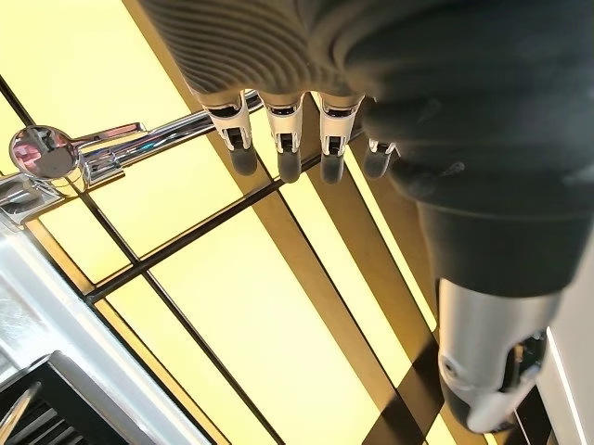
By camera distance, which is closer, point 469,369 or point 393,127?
point 393,127

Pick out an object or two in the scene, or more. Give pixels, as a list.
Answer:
- chrome tap [56,157]

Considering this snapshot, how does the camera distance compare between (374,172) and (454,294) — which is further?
(374,172)

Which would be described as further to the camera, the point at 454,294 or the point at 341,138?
the point at 341,138

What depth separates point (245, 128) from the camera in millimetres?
133

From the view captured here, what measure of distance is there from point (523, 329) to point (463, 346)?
1.7cm

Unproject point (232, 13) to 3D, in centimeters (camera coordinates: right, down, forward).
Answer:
(-1.5, -4.8, 6.1)

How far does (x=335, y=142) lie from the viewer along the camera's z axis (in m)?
0.157

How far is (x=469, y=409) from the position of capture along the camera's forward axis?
104 mm

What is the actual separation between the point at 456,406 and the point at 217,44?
0.449ft

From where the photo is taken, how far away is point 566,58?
43 millimetres

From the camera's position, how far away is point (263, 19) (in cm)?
6.0

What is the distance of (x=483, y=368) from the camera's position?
88 millimetres

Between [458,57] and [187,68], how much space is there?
0.222 feet

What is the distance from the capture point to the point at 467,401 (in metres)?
0.101

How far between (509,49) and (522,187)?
0.078 ft

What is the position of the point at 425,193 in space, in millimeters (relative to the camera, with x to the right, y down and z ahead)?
(27, -10, 64)

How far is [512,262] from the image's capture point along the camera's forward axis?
6.5 cm
